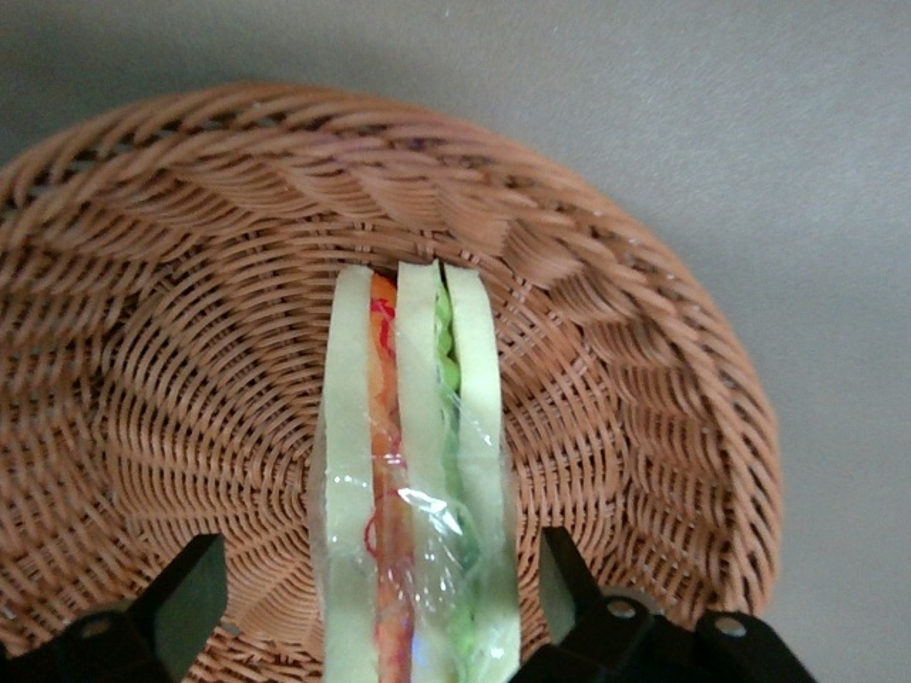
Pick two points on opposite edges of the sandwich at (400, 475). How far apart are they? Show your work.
True span ≈ 4.8 cm
Opposite edges: (323, 479), (507, 470)
Span in pixels = √((507 − 323)² + (479 − 470)²) = 184 px
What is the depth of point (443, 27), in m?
0.168
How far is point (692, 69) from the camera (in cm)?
16.9
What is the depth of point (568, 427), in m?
0.203
